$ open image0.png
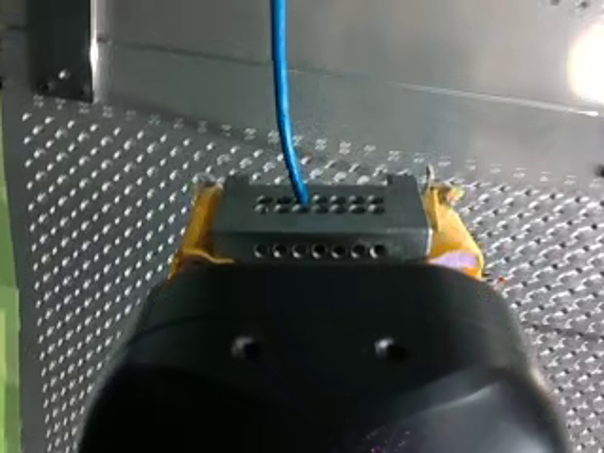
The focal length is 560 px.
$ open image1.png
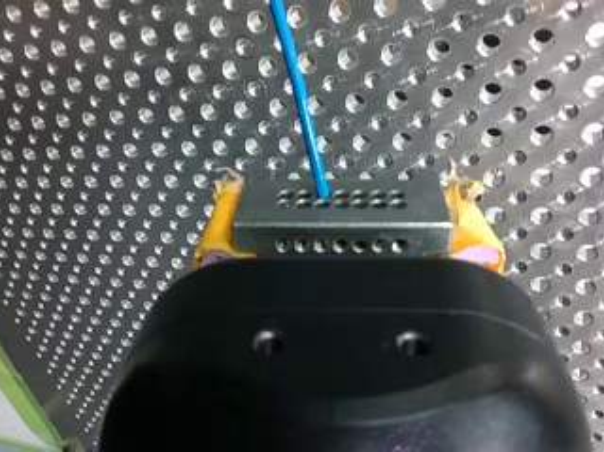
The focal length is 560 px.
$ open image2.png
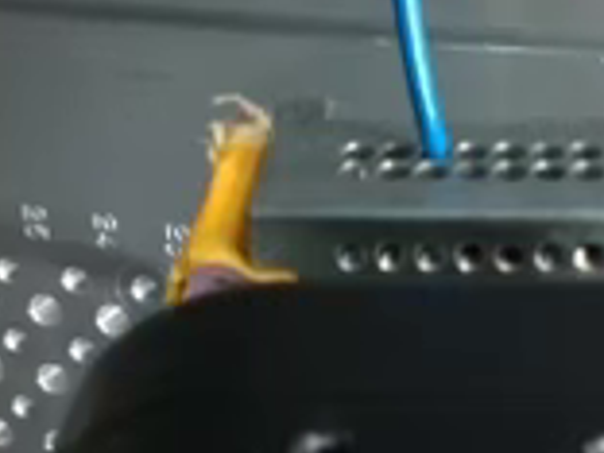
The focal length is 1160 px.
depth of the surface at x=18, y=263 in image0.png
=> About 54.1 cm
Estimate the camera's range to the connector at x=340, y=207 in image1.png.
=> About 11.8 cm
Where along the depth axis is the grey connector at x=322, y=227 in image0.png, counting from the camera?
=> About 11.1 cm
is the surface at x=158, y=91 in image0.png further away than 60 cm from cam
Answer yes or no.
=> No
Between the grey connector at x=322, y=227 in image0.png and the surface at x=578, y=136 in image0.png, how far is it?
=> About 39.3 cm
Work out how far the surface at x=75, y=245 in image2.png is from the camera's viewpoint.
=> About 30.3 cm
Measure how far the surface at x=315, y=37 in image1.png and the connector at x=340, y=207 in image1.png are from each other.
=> About 15.5 cm
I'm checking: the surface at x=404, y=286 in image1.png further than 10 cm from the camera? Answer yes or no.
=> No
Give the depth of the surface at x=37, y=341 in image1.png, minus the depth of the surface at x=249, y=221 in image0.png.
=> 38.7 cm
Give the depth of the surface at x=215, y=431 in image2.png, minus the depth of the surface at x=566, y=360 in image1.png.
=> -22.5 cm
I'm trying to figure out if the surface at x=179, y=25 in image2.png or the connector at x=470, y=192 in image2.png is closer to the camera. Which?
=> The connector at x=470, y=192 in image2.png
